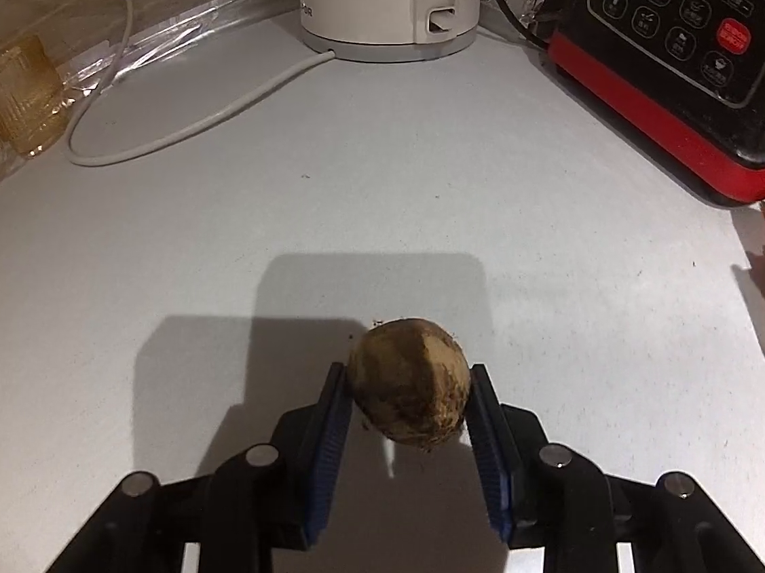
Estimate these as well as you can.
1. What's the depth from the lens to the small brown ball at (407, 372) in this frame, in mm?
96
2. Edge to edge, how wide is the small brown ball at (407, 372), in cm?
2.9
